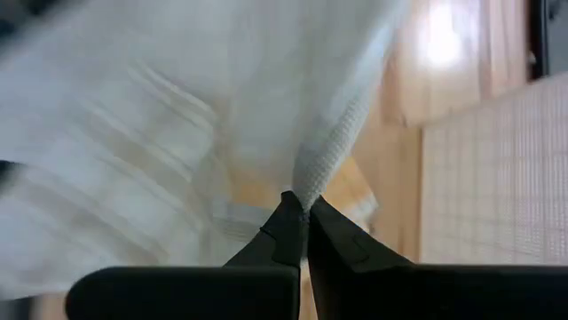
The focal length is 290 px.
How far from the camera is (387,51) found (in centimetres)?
43.3

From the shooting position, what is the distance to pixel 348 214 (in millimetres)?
361

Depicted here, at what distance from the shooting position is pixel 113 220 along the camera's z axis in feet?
0.92

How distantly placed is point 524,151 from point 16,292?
0.50m

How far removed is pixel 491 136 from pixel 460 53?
225 mm

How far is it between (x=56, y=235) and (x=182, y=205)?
0.375 ft

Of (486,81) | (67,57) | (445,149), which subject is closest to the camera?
(67,57)

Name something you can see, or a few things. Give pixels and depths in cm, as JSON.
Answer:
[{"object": "tan cloth", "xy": [350, 192], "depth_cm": 36.5}, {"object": "towel", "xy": [177, 116], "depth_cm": 30.6}]

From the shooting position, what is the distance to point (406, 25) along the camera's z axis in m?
0.45

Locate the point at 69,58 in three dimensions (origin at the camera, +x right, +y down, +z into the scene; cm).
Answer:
(-21.0, -9.9, 28.1)

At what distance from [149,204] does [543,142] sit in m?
0.39

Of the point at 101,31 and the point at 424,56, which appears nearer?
the point at 101,31

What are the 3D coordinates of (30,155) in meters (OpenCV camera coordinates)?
(-0.236, -0.004, 0.267)

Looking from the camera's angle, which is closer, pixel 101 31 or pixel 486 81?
pixel 101 31

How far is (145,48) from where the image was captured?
302 mm

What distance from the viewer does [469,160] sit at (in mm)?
350

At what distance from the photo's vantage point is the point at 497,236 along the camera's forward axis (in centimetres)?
30.3

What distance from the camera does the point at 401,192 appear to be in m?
0.42
